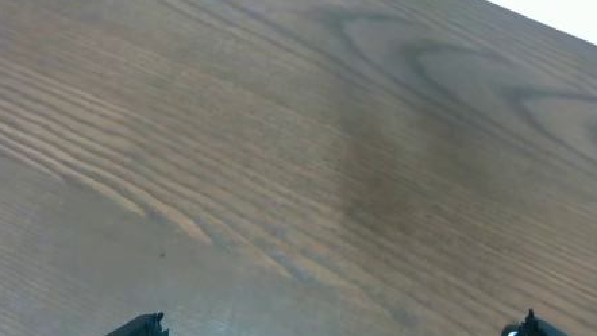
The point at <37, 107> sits 0.420 meters from the camera.
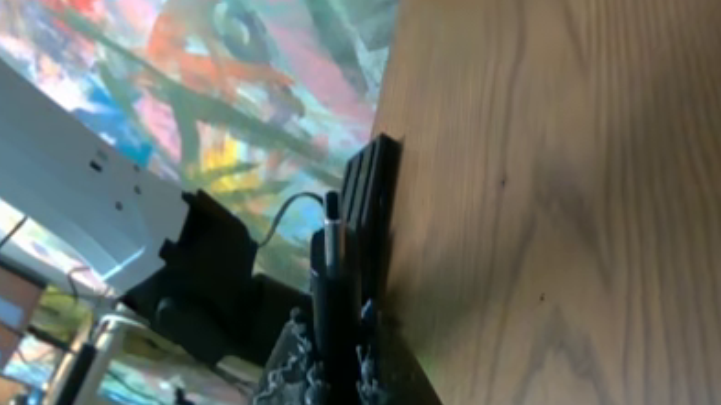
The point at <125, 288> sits 0.370 meters from the camera.
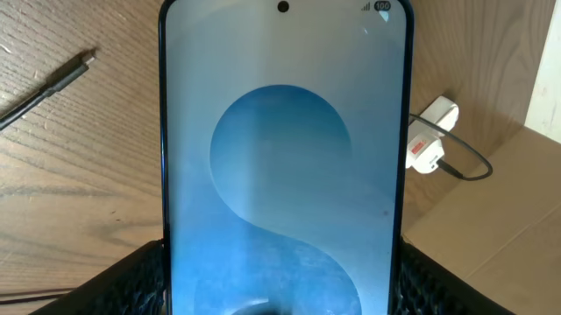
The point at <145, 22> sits 0.175 meters from the camera.
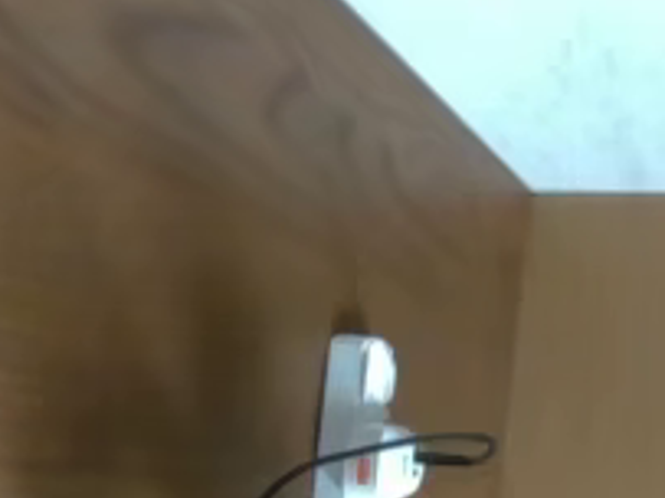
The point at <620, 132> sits 0.898 meters from the camera.
